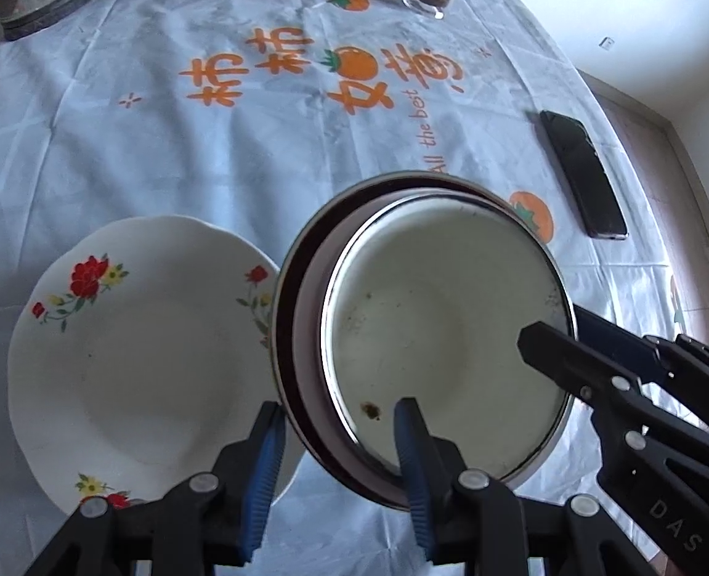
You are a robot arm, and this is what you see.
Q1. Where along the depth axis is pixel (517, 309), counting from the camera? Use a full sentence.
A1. Relative to the camera, pixel (517, 309) sits at a depth of 0.153 meters.

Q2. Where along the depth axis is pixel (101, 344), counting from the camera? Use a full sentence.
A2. Relative to the camera, pixel (101, 344) sits at a depth of 0.182 meters.

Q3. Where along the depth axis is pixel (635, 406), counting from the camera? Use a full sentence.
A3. Relative to the camera, pixel (635, 406) sits at a depth of 0.089 meters.

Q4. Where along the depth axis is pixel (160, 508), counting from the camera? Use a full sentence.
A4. Relative to the camera, pixel (160, 508) sits at a depth of 0.062 meters.

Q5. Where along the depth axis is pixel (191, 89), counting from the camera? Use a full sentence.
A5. Relative to the camera, pixel (191, 89) sits at a depth of 0.272 meters.

